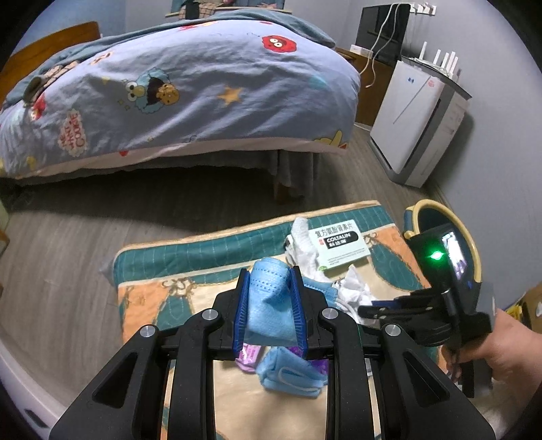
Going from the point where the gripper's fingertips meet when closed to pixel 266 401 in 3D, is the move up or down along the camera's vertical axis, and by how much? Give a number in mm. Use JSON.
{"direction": "down", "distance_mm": 185}

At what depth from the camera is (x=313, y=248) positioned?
285 millimetres

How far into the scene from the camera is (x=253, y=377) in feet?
0.679

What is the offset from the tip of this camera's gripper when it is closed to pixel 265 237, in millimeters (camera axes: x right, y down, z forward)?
(-9, -14, 194)

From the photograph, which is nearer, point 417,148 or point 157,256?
point 157,256

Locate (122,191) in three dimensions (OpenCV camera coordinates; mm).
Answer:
(-570, -124, 643)

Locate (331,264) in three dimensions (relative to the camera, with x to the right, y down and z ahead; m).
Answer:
(0.090, 0.060, 0.298)

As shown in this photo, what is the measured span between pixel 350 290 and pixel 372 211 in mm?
208

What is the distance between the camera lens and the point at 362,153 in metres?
1.002

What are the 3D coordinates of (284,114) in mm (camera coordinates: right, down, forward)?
(26, -220, 377)

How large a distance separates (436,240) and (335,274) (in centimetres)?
19.6

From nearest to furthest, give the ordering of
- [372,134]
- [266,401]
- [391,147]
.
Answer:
[266,401], [391,147], [372,134]

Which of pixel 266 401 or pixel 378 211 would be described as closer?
pixel 266 401

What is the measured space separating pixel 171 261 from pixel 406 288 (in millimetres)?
390

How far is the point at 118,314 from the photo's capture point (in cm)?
40.5

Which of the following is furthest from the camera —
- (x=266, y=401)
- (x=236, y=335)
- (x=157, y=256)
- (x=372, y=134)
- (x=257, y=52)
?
(x=372, y=134)

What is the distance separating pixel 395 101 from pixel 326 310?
1.126m

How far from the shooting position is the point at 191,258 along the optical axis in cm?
28.6

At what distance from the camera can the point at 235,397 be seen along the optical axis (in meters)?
0.187

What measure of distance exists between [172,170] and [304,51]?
0.631 meters

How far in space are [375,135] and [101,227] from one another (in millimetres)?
1371

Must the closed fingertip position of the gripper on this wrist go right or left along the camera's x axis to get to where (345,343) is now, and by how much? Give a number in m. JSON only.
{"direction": "right", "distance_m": 0.025}

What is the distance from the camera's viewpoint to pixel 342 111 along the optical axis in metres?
0.364

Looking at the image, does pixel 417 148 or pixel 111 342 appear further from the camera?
pixel 417 148

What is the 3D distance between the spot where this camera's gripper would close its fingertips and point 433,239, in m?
0.133

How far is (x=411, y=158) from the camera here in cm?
76.6

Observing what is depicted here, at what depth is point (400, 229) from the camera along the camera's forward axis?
706mm
